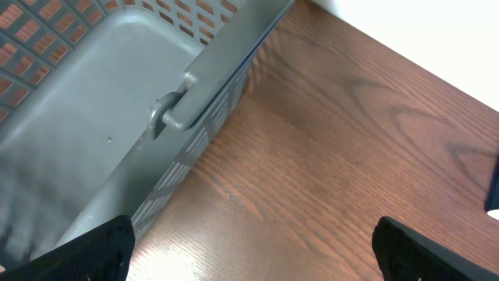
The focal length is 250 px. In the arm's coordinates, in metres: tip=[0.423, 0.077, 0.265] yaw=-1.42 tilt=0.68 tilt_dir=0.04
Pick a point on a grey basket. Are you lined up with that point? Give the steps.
Grey basket: at (120, 94)
Where the gripper would land, going straight down: (233, 206)
Gap right in the picture ≈ -0.174 m
Gap up in the picture ≈ 0.161 m
Picture right, in the arm's axes = (cos(yaw), sin(yaw)) = (cos(-1.42), sin(-1.42)) = (0.150, -0.989)
Picture up, in the arm's axes = (-sin(yaw), cos(yaw)) = (0.989, 0.150)
Move = gap right × picture right + gap up × picture up = -0.174 × (0.150, -0.989) + 0.161 × (0.989, 0.150) = (0.133, 0.196) m
New position = tip + move = (0.423, 0.077) + (0.133, 0.196) = (0.556, 0.273) m
Distance to move = √(0.133² + 0.196²) = 0.237 m
Lined up (within 0.02 m)? 0.237 ≥ 0.02, so no
